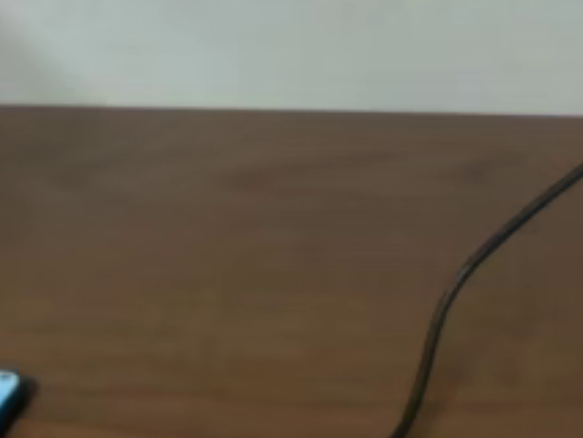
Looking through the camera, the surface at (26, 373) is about 401 millimetres away.
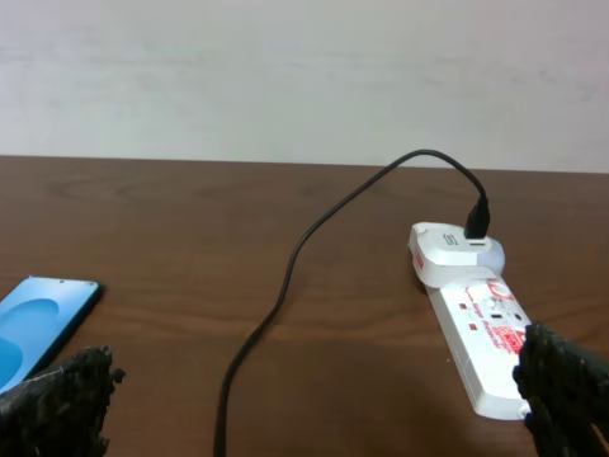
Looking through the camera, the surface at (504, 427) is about 266 millimetres away.
